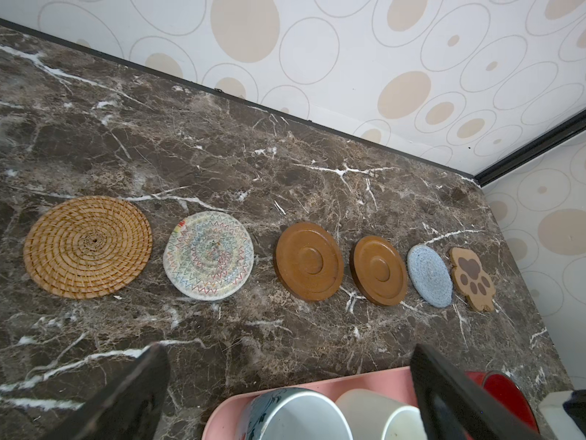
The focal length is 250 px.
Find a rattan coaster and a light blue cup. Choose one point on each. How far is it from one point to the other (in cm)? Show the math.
Rattan coaster: pixel (87, 248), depth ≈ 25.3 cm
Light blue cup: pixel (290, 416), depth ≈ 24.2 cm
Difference in the image plane ≈ 25.9 cm
Depth difference = 25.3 - 24.2 = 1.1 cm
Straight-line distance = sqrt(difference in the image plane^2 + depth difference^2) = sqrt(25.9^2 + 1.1^2) = 25.9 cm
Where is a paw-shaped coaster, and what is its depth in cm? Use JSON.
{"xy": [473, 283], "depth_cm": 49.4}
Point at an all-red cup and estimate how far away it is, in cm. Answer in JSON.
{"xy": [493, 381], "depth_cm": 29.4}
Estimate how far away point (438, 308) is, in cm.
43.3
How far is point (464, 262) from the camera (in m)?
0.51
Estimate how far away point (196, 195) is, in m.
0.33
